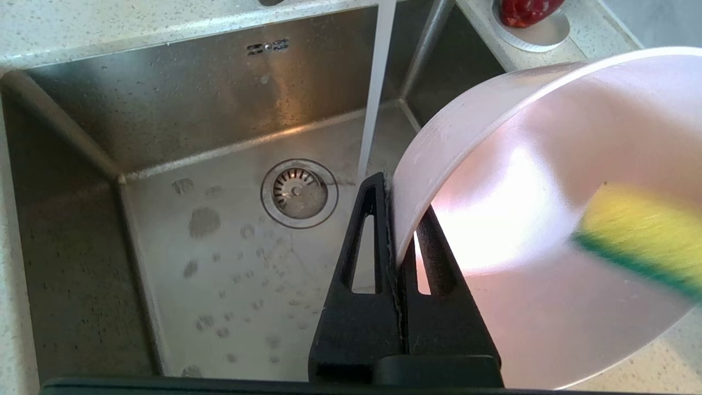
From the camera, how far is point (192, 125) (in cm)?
47.1

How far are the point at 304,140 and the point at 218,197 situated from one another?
0.16 m

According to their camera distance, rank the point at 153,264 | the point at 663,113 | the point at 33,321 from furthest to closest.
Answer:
1. the point at 153,264
2. the point at 33,321
3. the point at 663,113

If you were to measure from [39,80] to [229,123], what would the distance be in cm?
20.4

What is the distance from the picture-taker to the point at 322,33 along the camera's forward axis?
0.43 m

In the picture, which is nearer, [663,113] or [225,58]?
[663,113]

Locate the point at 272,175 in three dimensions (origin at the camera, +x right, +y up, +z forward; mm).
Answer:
(-119, 41, 539)

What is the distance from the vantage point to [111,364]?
0.33m

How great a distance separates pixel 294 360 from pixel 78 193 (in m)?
0.31

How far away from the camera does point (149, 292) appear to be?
1.495 feet

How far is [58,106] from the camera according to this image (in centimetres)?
36.4

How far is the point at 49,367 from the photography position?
0.808 ft

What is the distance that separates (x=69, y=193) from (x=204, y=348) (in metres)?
0.23

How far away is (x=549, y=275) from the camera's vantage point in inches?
7.52

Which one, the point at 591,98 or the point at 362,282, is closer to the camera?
the point at 591,98

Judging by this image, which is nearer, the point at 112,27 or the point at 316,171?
the point at 112,27

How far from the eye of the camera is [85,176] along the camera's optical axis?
409 mm

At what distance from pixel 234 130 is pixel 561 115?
0.45 meters

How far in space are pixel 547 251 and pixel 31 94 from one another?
1.497 feet

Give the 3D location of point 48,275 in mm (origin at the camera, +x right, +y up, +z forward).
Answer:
(-241, -58, 281)

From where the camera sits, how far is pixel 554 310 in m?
0.18

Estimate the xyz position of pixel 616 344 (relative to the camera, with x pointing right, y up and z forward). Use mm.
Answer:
(123, -66, 164)

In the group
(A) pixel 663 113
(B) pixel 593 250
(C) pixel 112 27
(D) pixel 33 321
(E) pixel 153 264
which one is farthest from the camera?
(E) pixel 153 264
